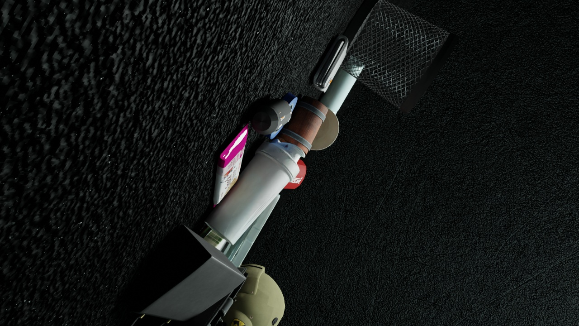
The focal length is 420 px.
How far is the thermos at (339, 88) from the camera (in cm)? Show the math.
Opposite edges: (358, 60), (327, 108)
Actual span parallel to the image plane ≈ 17.1 cm
Span in the image = sqrt((358 - 327)^2 + (108 - 60)^2) = 57 px
Distance = focal length * actual span / span in the image = 420 * 17.1 / 57 = 126.0 cm
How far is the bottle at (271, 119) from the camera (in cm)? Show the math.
Opposite edges: (254, 130), (288, 103)
Actual span parallel to the image plane ≈ 6.9 cm
Span in the image = sqrt((288 - 254)^2 + (130 - 103)^2) = 43 px
Distance = focal length * actual span / span in the image = 420 * 6.9 / 43 = 67.4 cm
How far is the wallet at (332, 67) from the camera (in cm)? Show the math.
Opposite edges: (346, 37), (316, 88)
Actual span parallel to the image plane ≈ 13.2 cm
Span in the image = sqrt((346 - 316)^2 + (88 - 37)^2) = 59 px
Distance = focal length * actual span / span in the image = 420 * 13.2 / 59 = 94.0 cm
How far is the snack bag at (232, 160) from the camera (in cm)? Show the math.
Opposite edges: (247, 124), (213, 206)
Actual span parallel to the image plane ≈ 14.5 cm
Span in the image = sqrt((247 - 213)^2 + (206 - 124)^2) = 89 px
Distance = focal length * actual span / span in the image = 420 * 14.5 / 89 = 68.4 cm
